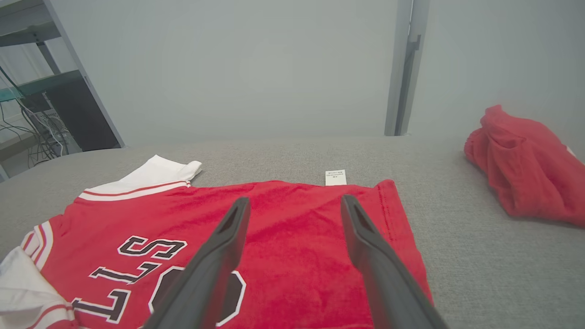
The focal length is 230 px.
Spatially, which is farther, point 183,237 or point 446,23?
point 446,23

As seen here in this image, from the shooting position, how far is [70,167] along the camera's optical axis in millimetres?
446

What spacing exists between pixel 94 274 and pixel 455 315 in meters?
0.30

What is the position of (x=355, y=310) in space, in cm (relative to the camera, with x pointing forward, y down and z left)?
(15.4, 8.7, -4.4)

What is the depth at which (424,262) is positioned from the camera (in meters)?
0.19

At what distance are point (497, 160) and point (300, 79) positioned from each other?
526 mm

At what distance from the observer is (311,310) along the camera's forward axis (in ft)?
0.52

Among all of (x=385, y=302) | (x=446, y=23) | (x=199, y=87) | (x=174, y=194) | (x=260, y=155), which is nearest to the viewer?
(x=385, y=302)

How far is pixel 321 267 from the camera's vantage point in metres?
0.18

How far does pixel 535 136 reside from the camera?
23.7 cm

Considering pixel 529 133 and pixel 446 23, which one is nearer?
pixel 529 133

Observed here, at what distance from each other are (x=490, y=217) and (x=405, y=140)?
209mm

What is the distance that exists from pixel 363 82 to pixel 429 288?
58.4 centimetres

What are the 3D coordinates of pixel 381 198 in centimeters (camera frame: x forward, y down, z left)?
(24.5, 1.7, -9.8)

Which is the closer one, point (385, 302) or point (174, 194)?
point (385, 302)

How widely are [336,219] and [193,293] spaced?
17.6cm

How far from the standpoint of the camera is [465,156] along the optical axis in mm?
323

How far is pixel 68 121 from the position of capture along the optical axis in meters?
1.29

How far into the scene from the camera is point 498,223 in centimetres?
21.5

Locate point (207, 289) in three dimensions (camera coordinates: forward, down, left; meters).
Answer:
(0.063, 0.030, 0.024)

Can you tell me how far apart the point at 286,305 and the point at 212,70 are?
69.6 centimetres

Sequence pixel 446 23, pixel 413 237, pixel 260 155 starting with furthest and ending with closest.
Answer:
pixel 446 23 > pixel 260 155 > pixel 413 237

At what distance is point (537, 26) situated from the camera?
0.48 metres
